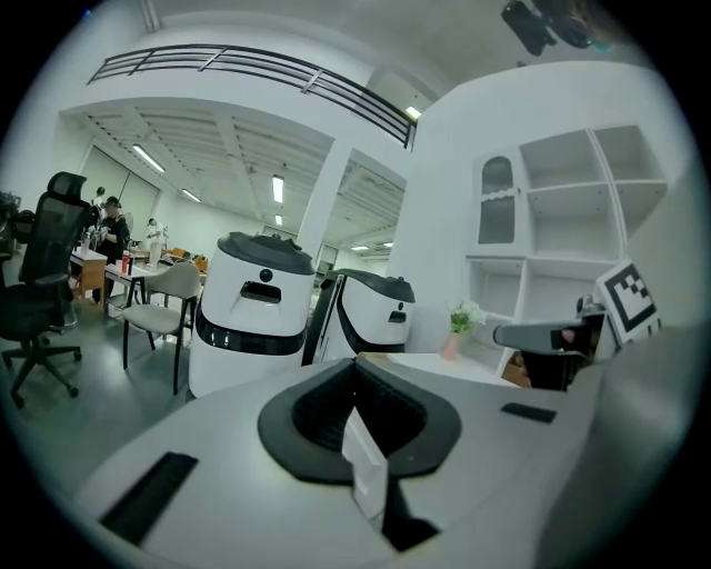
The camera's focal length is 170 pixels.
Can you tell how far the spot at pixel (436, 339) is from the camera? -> The spot at pixel (436, 339) sits about 1043 millimeters away.
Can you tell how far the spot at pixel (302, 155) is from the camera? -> The spot at pixel (302, 155) sits about 2018 millimeters away.
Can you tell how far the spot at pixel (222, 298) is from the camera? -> The spot at pixel (222, 298) sits about 561 millimeters away.
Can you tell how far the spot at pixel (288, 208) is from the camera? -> The spot at pixel (288, 208) sits about 3977 millimeters away.
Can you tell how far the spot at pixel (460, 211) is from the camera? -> The spot at pixel (460, 211) sits about 1079 millimeters away.
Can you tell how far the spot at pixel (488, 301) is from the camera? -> The spot at pixel (488, 301) sits about 782 millimeters away.
